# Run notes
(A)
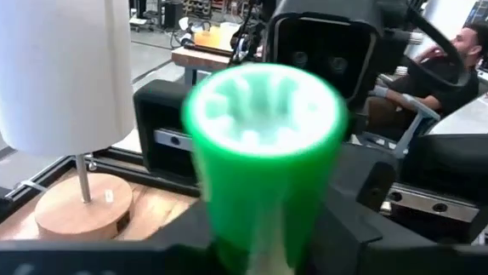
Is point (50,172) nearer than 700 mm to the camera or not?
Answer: Yep
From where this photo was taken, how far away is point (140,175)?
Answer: 541 mm from the camera.
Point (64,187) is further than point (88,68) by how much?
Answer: Roughly 172 mm.
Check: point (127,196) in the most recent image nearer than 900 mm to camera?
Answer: Yep
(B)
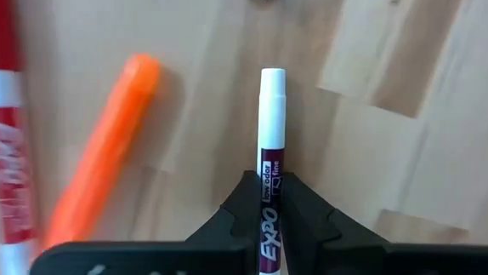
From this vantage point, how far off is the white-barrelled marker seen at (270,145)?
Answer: 91 mm, roughly.
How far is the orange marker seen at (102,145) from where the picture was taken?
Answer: That's 91 mm.
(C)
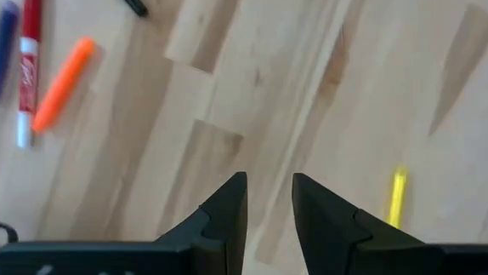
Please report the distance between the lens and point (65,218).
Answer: Roughly 238 mm.
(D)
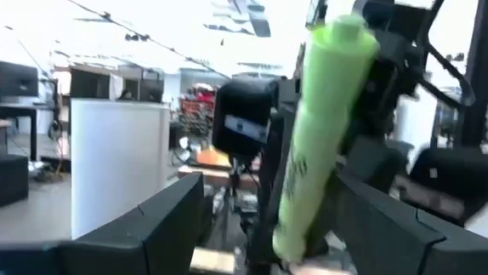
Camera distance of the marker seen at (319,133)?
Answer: 94 mm.
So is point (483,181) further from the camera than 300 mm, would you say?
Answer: Nope
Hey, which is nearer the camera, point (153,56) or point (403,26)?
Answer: Point (403,26) is closer.
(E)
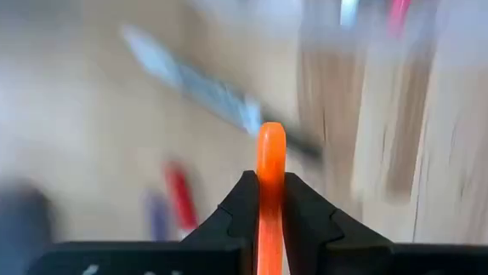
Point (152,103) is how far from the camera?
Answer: I'd estimate 167 mm.
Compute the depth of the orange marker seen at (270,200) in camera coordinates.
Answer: Somewhere near 89 mm.
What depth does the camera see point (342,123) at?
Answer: Approximately 172 mm.
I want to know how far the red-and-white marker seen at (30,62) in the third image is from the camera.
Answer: Depth: 229 mm.
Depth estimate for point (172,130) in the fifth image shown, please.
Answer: I'd say 170 mm.
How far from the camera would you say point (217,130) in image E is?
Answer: Approximately 171 mm.
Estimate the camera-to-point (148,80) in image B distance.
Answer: The depth is 91 mm.
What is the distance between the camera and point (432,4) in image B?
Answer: Approximately 99 mm.
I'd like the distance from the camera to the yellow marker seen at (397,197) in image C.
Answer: About 233 mm from the camera.
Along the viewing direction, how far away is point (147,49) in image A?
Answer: Point (147,49) in image A sits about 3739 mm away.
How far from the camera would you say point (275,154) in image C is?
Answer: Looks like 236 mm.
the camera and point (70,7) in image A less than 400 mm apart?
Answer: Yep
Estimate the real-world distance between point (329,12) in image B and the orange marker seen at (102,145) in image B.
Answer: Somewhere around 90 mm.
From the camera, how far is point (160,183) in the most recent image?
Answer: That's 175 mm.
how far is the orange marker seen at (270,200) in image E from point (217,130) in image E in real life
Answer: About 89 mm, straight-line.
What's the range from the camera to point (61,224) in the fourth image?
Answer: About 2589 mm.
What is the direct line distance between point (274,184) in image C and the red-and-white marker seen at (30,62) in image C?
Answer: Best guess: 228 mm.
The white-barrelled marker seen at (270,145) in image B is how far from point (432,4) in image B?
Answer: About 79 mm apart.
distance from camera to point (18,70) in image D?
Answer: About 3764 mm.
